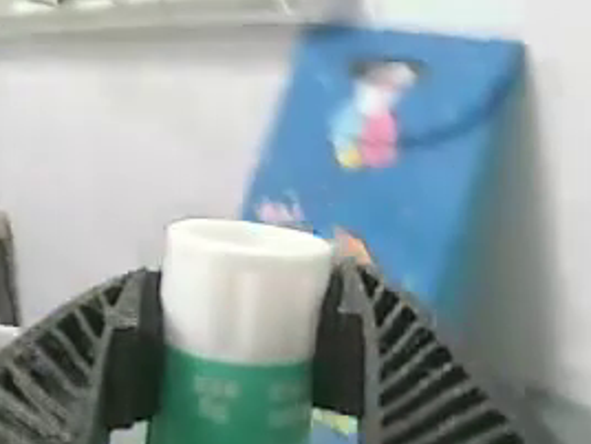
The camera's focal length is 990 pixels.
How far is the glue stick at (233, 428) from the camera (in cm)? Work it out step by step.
Physical size ≈ 1.8 cm
Edges: (151, 420), (307, 437)
Size in the image = √((307 - 151)² + (437 - 420)²) = 157 px
Distance from the camera = focal length · physical size / size in the image = 990 · 1.8 / 157 = 11.4 cm
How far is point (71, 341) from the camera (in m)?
0.11
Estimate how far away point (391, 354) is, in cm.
10.7
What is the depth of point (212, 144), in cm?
87.5
